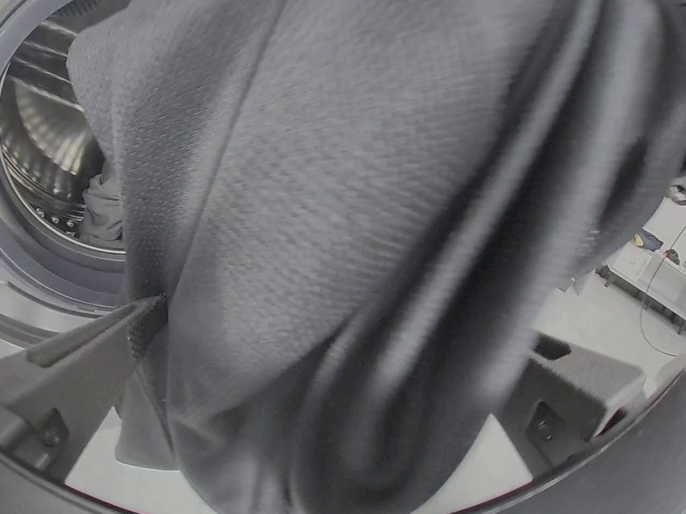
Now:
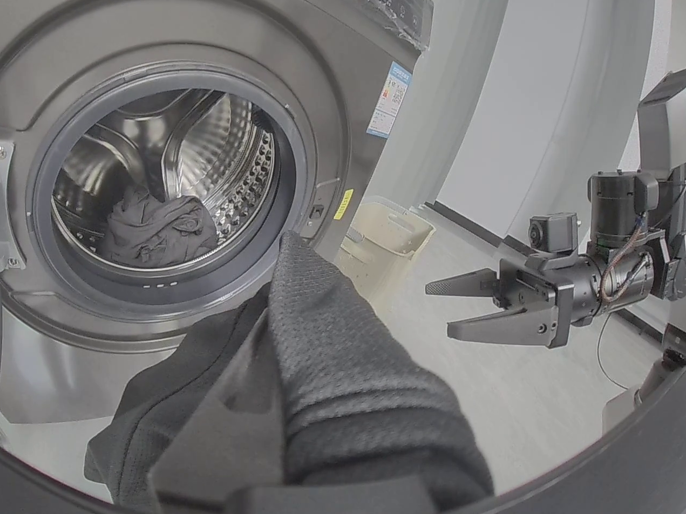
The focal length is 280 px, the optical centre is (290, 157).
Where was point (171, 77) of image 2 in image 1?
out of view
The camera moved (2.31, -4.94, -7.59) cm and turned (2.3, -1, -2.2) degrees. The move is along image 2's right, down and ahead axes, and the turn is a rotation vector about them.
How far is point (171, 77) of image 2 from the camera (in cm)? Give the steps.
In image 1: out of view, so can't triangulate
Depth by eye ≈ 21.6 cm
